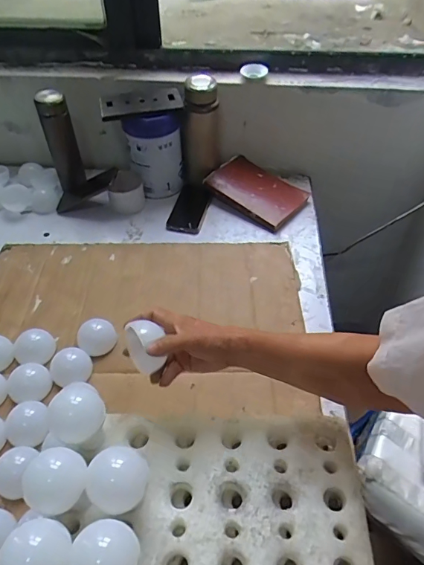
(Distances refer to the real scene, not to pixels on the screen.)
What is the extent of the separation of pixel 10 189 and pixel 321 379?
0.851 metres

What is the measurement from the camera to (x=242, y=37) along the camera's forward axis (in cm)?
108.6

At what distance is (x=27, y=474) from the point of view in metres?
0.458

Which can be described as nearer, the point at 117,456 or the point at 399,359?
the point at 399,359

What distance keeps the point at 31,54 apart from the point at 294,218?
2.314 feet

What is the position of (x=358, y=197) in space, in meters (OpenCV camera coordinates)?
(0.409, -0.238, 1.174)

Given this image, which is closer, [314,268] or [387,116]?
[314,268]

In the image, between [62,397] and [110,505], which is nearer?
[110,505]

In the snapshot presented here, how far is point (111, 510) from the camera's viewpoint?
0.433 meters

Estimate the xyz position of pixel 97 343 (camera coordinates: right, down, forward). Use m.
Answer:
(-0.194, 0.104, 0.713)

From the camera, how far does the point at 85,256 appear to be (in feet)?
2.847

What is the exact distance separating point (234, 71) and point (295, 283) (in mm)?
482

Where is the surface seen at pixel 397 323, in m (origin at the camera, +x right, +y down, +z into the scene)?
(0.188, 0.041, 0.426)

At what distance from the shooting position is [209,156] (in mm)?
970

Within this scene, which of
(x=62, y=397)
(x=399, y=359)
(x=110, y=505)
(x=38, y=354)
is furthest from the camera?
(x=38, y=354)

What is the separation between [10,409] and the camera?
0.646 meters

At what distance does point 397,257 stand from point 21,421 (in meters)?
1.003

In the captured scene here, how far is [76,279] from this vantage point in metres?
0.828

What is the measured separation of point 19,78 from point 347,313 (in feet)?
3.696

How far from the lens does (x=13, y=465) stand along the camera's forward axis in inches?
22.62

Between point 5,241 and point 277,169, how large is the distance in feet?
2.191

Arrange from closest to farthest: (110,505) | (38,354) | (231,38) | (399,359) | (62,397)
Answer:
(399,359)
(110,505)
(62,397)
(38,354)
(231,38)

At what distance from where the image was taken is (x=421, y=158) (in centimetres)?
109.0
